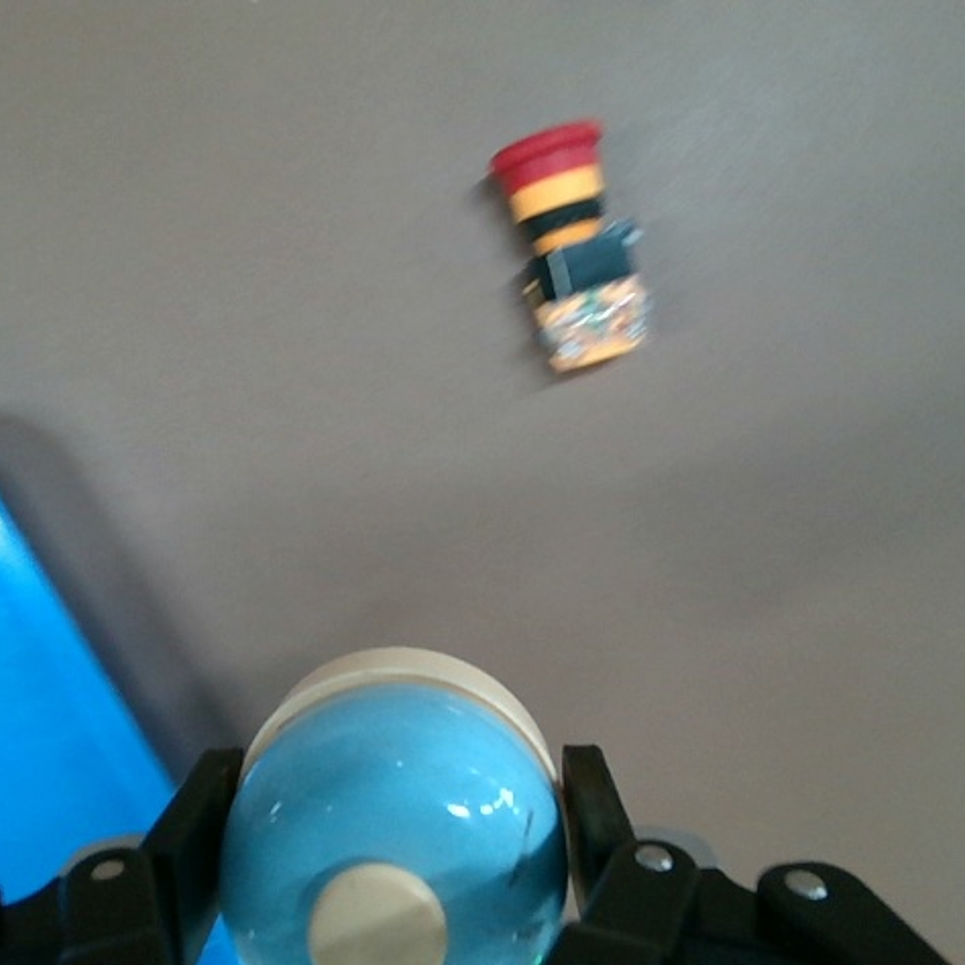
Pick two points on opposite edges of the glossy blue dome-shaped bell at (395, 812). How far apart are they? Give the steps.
True size ≈ 5.5 cm
Opposite edges: (231, 812), (560, 812)
Size in the image = 560 - 231 = 329 px
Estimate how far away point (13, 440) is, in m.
0.299
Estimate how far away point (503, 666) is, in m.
0.311
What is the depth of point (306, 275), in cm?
29.0
